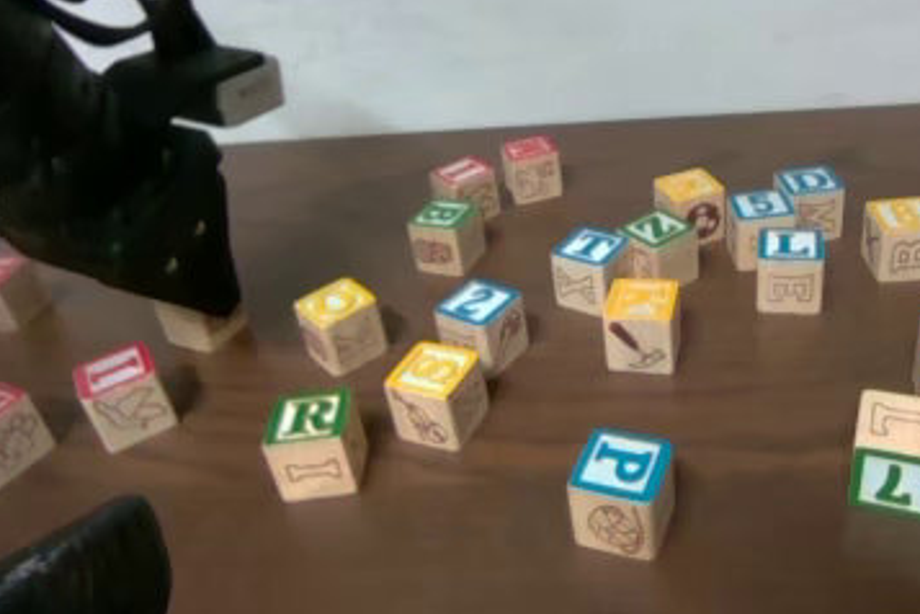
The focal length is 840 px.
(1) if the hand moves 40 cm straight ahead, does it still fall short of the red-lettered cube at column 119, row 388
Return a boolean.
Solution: false
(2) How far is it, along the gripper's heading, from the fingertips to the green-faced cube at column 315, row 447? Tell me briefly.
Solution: 19 cm from the fingertips.
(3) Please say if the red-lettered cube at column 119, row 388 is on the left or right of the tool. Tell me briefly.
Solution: The answer is left.
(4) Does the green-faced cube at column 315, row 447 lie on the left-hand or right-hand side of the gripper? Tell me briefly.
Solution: The answer is left.
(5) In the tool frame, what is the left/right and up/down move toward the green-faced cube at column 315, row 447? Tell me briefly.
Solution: Shift 10 cm left and 12 cm down.
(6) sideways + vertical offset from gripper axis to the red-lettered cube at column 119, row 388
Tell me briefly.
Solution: You'd move 20 cm left and 12 cm down.
